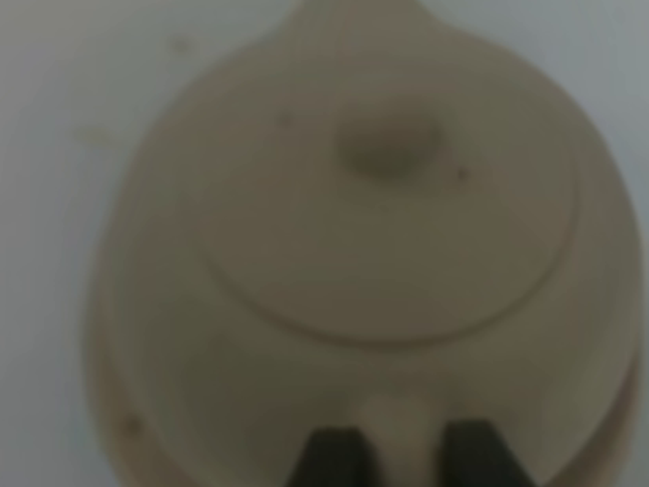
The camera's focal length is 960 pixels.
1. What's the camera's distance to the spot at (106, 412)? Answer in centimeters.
18.2
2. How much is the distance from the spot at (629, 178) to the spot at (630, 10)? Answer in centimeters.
4.7
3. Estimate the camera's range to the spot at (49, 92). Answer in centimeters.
21.0
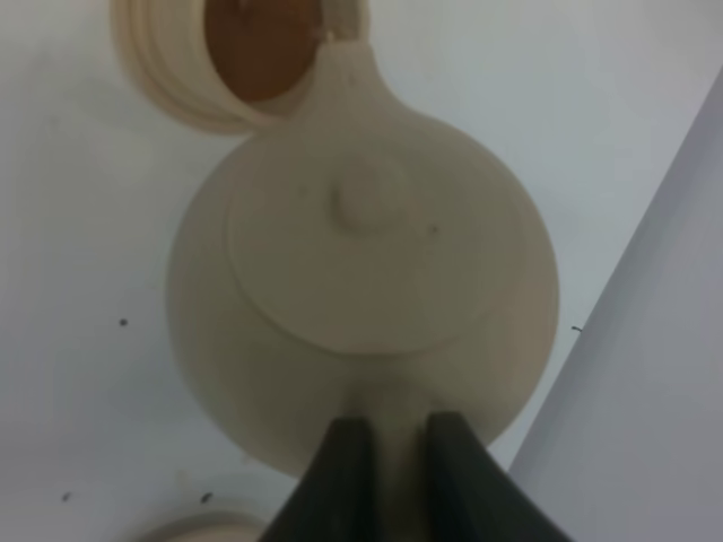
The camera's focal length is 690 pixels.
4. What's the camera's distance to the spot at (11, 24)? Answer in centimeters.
19.7
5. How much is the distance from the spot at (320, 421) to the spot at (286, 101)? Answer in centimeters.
13.9
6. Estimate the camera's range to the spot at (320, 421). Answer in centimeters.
13.4
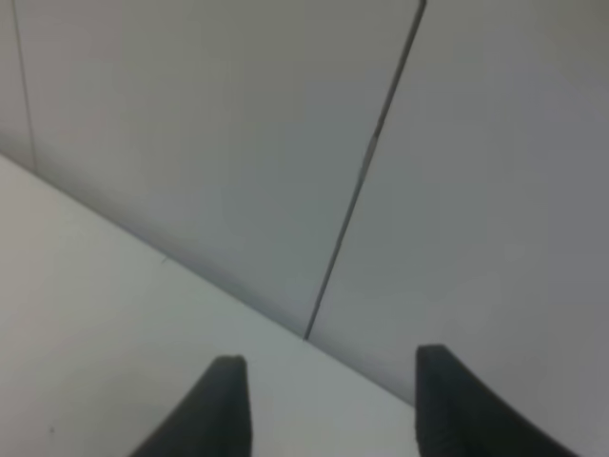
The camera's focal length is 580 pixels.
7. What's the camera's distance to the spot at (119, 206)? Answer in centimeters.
66.8
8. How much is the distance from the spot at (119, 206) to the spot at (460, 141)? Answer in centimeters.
42.9
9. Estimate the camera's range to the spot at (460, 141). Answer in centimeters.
37.8
